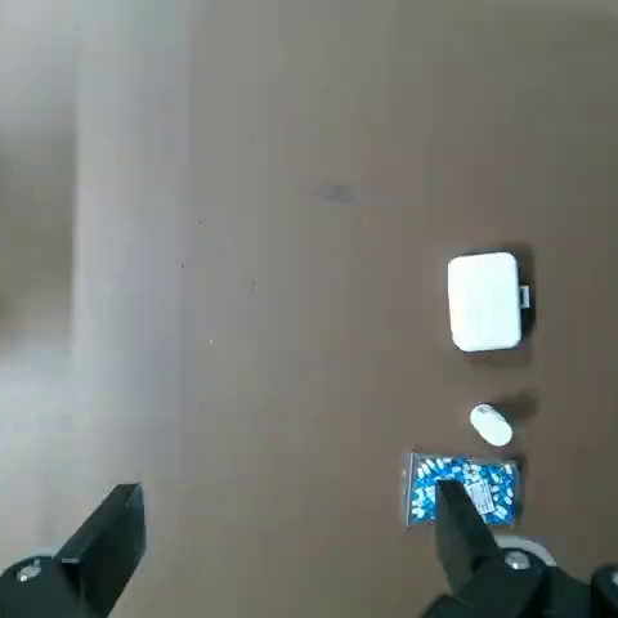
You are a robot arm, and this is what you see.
**Across and up/down, how far is the white box @ x=486, y=303 from where the TCP is pointing?**
right by 19.0 cm, then up by 1.7 cm

**How far is the white box @ x=486, y=303 in front of your fingers, counting only the gripper's forward direction?**
40.1 cm

